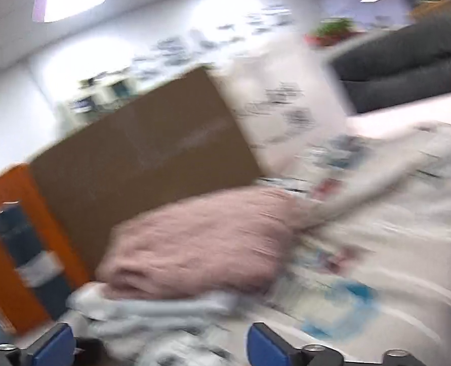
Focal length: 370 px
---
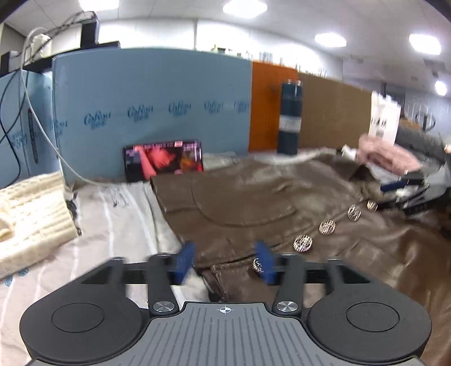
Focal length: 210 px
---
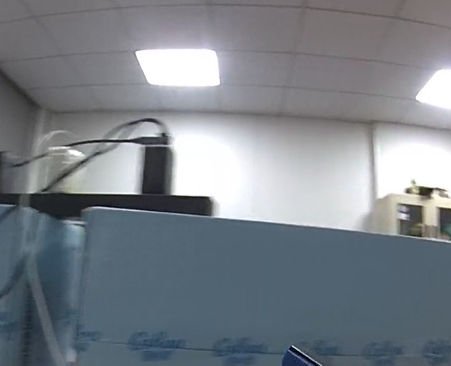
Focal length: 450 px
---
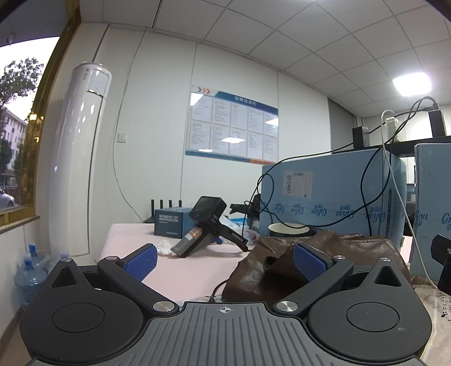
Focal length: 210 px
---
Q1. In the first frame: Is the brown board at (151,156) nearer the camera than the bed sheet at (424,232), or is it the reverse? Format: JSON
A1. {"result": "bed sheet"}

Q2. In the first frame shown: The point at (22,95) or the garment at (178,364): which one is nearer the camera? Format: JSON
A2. {"result": "garment at (178,364)"}

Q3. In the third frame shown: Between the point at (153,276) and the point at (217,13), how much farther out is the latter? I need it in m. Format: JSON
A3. {"result_m": 2.35}

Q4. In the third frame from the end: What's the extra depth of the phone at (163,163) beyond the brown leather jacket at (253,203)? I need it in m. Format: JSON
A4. {"result_m": 0.10}

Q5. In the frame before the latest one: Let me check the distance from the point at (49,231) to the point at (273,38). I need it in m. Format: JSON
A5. {"result_m": 2.82}

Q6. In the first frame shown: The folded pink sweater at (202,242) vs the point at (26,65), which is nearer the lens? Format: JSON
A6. {"result": "folded pink sweater at (202,242)"}

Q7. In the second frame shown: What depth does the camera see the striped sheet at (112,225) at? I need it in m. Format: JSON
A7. {"result_m": 0.24}

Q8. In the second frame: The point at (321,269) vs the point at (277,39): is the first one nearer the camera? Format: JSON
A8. {"result": true}

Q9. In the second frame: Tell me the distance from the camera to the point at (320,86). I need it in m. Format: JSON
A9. {"result_m": 0.62}

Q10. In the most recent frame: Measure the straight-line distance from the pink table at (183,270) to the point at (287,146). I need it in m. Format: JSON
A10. {"result_m": 2.49}

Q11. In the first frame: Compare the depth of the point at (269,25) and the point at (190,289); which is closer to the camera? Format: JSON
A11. {"result": "point at (190,289)"}

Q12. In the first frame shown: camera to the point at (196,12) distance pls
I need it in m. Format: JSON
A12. {"result_m": 4.78}

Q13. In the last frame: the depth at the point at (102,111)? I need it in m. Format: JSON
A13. {"result_m": 1.28}

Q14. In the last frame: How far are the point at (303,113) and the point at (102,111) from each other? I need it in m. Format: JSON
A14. {"result_m": 2.55}

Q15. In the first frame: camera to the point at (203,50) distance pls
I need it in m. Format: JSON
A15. {"result_m": 4.78}

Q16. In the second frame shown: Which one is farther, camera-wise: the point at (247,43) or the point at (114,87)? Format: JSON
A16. {"result": "point at (247,43)"}

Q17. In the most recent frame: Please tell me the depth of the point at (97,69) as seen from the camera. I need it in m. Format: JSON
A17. {"result_m": 1.12}

